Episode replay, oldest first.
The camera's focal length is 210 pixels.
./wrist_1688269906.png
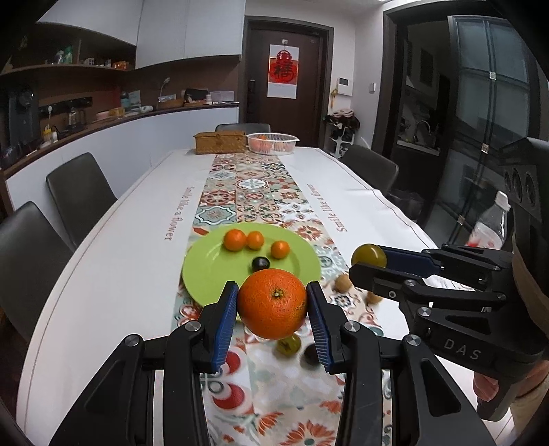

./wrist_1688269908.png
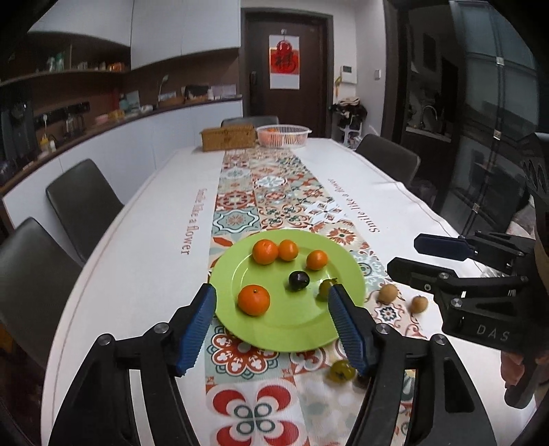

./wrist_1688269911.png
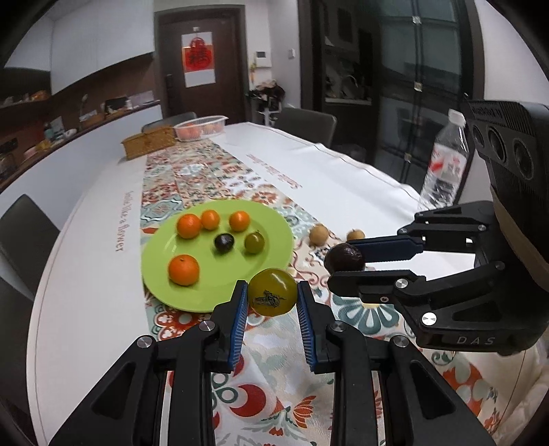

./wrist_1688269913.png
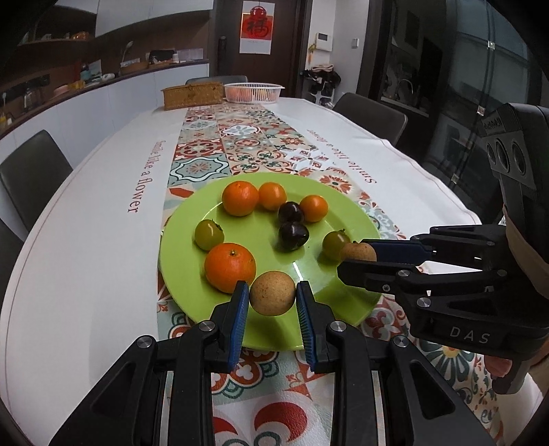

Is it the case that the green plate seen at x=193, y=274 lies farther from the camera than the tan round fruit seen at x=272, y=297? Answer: Yep
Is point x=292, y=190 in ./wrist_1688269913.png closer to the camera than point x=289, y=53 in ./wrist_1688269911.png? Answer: Yep
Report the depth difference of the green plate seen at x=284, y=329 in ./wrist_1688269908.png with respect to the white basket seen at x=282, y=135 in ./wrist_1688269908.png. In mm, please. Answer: Around -633 mm
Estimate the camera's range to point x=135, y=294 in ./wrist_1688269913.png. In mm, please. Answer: Around 157 mm
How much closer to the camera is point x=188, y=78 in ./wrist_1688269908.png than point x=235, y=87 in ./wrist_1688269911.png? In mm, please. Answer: 449 mm
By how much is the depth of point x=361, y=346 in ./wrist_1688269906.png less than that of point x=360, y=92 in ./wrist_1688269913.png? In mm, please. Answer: 1363 mm
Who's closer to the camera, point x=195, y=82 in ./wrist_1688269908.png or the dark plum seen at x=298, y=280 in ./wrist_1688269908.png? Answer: The dark plum seen at x=298, y=280 in ./wrist_1688269908.png
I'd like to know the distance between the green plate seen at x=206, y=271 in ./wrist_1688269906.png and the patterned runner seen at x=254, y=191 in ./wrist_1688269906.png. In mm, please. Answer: Around 335 mm
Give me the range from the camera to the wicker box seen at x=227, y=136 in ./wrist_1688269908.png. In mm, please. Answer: Around 885 mm
